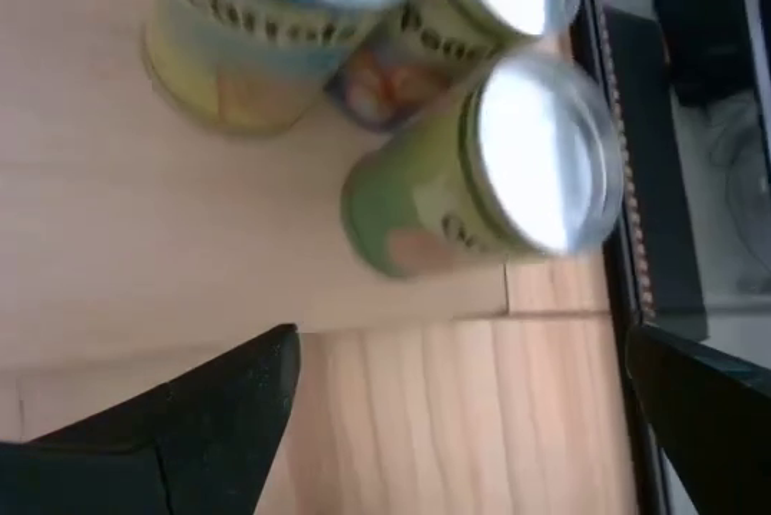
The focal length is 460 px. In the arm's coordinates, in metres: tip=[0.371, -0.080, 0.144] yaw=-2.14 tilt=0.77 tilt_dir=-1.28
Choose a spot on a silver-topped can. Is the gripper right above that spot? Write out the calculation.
Silver-topped can: at (437, 38)
Going straight down, the gripper lands at: (312, 346)
Offset right in the image ≈ 0.011 m
Offset up in the image ≈ 0.104 m
Image right, in the arm's axes = (cos(yaw), sin(yaw)) = (cos(-2.14), sin(-2.14)) = (-0.539, -0.842)
Image up, in the arm's axes = (-sin(yaw), cos(yaw)) = (0.842, -0.539)
Move = offset right × image right + offset up × image up = 0.011 × (-0.539, -0.842) + 0.104 × (0.842, -0.539) = (0.082, -0.065) m
Goal = tip + move = (0.371, -0.080) + (0.082, -0.065) = (0.453, -0.145) m
Length of the move = √(0.082² + (-0.065)²) = 0.105 m
Lined up (within 0.02 m)? 0.105 ≥ 0.02, so no
